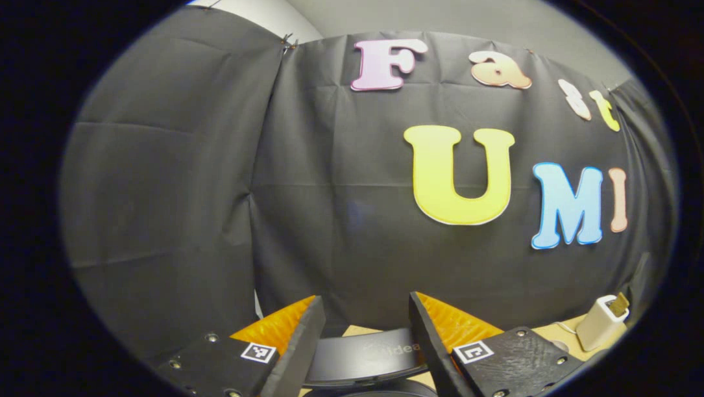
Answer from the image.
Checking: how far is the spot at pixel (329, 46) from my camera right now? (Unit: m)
Around 0.666 m
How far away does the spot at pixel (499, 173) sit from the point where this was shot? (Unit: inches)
Around 18.4 in
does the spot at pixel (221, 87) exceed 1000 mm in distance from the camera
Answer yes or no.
No
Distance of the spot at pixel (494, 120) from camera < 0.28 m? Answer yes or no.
No
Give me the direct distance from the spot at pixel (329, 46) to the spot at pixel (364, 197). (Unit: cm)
Around 77.1 cm
